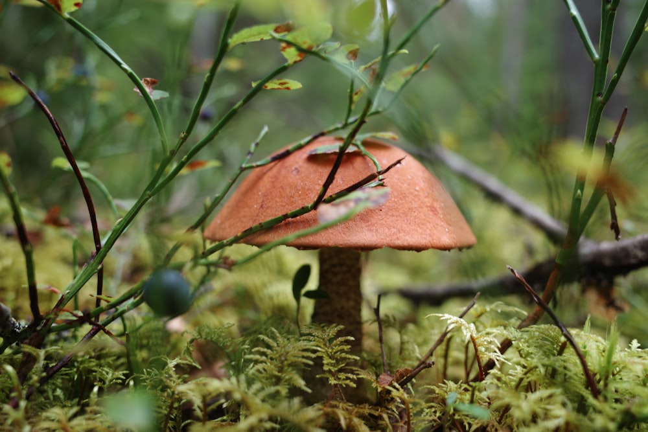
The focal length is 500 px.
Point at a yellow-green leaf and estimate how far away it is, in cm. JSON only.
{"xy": [258, 33], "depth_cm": 10.8}
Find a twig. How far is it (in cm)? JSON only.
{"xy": [79, 179], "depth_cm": 12.0}
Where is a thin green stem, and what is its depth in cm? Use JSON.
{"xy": [299, 212], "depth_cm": 11.9}
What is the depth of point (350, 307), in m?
0.174
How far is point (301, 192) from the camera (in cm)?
13.7
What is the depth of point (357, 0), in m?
0.097
